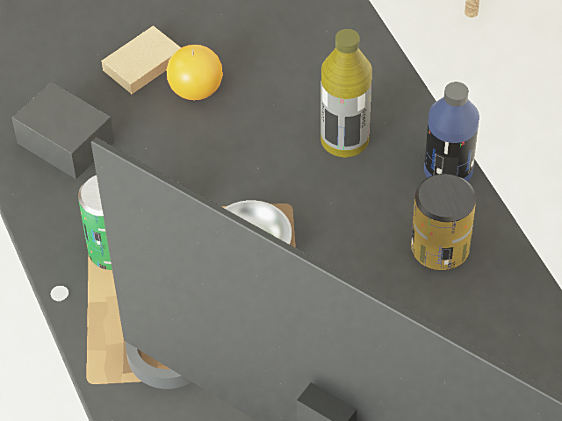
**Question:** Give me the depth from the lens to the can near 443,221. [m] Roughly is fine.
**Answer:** 2.0 m

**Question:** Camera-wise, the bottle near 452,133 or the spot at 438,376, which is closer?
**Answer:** the spot at 438,376

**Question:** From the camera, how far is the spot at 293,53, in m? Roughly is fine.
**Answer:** 2.3 m

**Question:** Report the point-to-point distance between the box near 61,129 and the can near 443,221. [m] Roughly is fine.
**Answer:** 0.5 m

